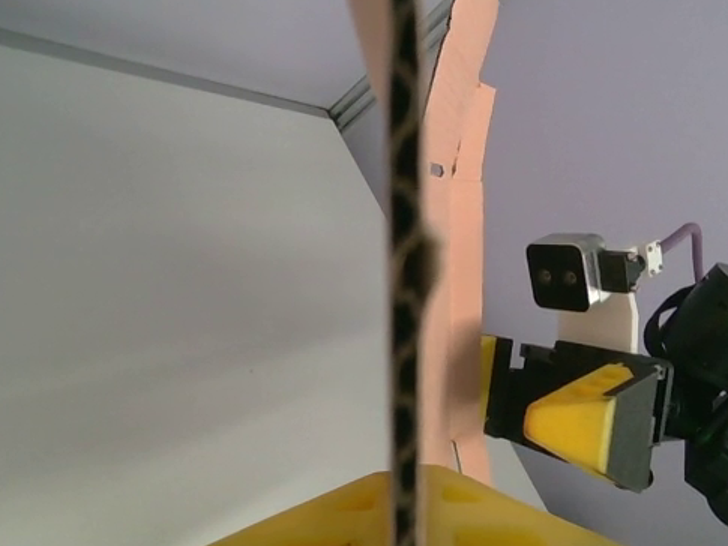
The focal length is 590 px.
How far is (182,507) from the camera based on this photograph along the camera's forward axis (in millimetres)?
402

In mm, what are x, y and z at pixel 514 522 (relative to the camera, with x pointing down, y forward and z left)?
(30, 70, -18)

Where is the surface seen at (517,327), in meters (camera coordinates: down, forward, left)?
(0.075, 0.793, -0.209)

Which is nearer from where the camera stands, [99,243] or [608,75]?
[99,243]

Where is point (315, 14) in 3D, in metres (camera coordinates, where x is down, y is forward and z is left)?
(-0.300, 0.688, 0.055)

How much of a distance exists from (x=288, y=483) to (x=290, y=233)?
0.284m

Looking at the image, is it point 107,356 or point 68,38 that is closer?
point 107,356

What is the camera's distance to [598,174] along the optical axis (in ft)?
2.381

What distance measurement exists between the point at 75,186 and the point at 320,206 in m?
0.316

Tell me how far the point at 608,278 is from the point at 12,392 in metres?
0.349

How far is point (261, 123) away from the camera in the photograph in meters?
0.740

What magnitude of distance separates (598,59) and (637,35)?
4.9 cm

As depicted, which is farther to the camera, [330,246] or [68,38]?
[330,246]

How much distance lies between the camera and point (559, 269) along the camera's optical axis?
27.0 centimetres

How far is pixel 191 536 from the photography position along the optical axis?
39.6 centimetres

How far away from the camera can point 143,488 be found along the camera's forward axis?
389 millimetres

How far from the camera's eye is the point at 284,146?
75.2 cm

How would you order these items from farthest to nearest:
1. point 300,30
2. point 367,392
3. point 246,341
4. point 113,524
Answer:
point 300,30, point 367,392, point 246,341, point 113,524

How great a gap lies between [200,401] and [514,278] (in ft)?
1.569

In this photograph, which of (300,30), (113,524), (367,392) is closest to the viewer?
(113,524)

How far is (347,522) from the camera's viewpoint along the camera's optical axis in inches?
2.86

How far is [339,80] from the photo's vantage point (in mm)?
836

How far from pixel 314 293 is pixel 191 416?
22.5 centimetres
